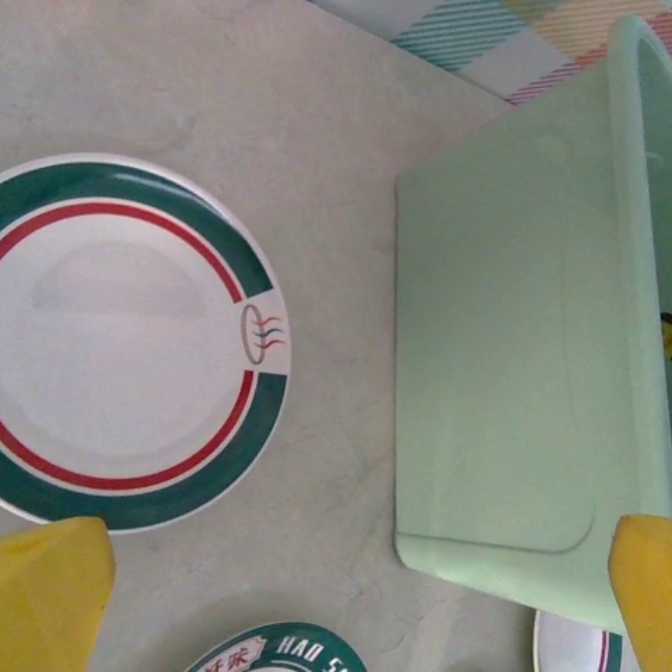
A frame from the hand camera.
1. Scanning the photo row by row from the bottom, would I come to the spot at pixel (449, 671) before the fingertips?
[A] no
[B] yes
[B]
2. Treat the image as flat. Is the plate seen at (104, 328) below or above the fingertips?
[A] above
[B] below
[A]
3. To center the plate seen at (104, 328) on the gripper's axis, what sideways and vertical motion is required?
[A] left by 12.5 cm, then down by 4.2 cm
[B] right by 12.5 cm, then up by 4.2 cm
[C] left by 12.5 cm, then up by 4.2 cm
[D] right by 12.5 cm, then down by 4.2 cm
[A]
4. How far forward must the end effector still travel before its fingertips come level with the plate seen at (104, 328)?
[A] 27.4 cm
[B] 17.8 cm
[B]
